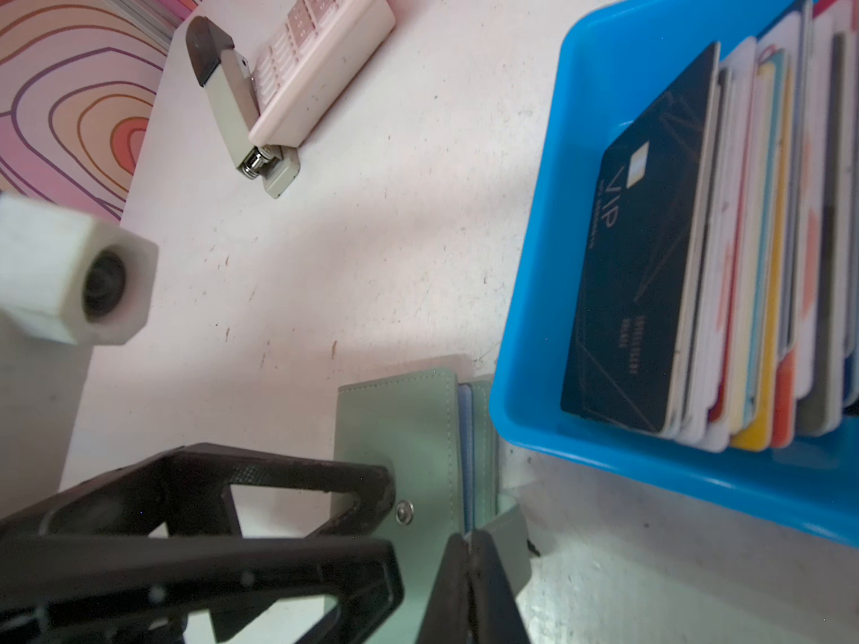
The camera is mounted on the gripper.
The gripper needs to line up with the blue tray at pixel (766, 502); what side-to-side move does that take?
Looks like 0.061 m to the right.

